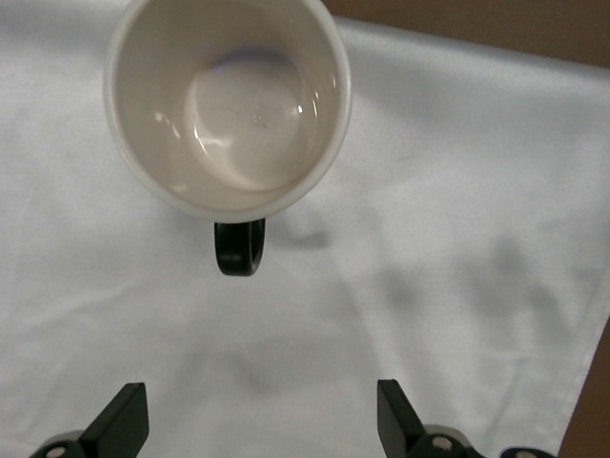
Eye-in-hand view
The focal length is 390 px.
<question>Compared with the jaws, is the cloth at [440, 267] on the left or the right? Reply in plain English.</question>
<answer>Relative to the end effector, the cloth at [440, 267] falls on the right.</answer>
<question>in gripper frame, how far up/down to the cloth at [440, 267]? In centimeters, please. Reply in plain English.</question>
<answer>The gripper's vertical error to the cloth at [440, 267], expressed in its own frame, is 3.6 cm up.</answer>
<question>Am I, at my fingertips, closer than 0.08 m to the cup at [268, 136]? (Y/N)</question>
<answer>N.</answer>
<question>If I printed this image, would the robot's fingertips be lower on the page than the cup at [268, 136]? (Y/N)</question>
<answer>Y.</answer>
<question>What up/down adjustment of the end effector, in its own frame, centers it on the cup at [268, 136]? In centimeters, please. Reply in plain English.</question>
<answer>In the gripper frame, the vertical correction needed to align with the cup at [268, 136] is 11.0 cm up.</answer>
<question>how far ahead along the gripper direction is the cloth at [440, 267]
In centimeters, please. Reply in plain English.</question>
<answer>Depth-wise, along the approach, the cloth at [440, 267] lies in front of the fingers by 8.0 cm.</answer>
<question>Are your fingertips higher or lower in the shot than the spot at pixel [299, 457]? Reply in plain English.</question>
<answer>In the shot, the fingertips appear higher than the spot at pixel [299, 457].</answer>
